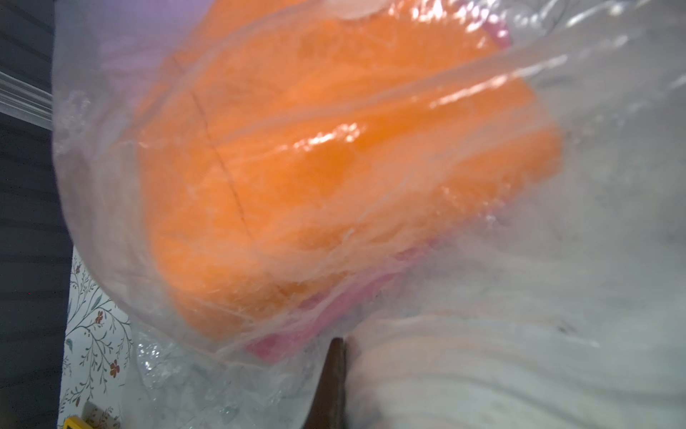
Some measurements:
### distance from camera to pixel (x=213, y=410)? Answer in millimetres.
Roughly 214 mm from the viewpoint.

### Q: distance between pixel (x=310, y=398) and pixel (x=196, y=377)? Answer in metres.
My estimate is 0.132 m.

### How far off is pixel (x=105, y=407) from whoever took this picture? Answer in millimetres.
Roughly 276 mm.

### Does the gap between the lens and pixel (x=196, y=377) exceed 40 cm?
No.

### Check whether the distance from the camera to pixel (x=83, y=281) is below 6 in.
No.

